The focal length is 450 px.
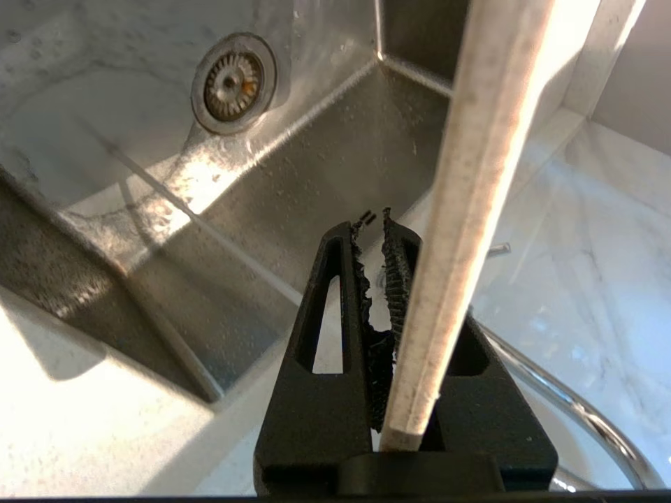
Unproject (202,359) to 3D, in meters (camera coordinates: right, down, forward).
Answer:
(-0.145, 0.117, 0.481)

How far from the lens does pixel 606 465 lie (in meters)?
0.476

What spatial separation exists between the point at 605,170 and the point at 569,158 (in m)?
0.052

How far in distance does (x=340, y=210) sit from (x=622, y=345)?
0.377 metres

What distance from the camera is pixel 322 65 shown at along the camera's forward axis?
1.948 ft

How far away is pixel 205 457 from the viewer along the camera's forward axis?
1.571 feet

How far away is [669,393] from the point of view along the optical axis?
0.509 m

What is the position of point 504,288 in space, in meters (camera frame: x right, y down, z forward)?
(0.218, 0.048, 0.586)

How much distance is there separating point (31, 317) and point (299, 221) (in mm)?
340

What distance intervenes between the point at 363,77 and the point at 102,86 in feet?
1.182

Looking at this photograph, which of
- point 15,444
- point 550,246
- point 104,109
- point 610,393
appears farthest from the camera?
point 550,246

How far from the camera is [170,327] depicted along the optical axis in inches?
19.61

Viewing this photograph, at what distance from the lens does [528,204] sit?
64.0cm

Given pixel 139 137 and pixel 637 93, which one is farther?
pixel 637 93

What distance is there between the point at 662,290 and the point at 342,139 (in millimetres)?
449

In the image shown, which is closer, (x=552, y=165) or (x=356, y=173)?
(x=356, y=173)

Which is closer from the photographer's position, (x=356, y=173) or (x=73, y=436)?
(x=73, y=436)

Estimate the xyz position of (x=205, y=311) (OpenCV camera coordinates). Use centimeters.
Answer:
(-14.8, 6.7, 50.3)

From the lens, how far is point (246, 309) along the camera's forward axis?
499 millimetres

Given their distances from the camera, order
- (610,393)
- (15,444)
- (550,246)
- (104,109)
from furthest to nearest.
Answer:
(550,246)
(610,393)
(104,109)
(15,444)

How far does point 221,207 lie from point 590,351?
484 millimetres

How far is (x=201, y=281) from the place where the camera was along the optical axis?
20.35 inches

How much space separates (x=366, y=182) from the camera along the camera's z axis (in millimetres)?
558
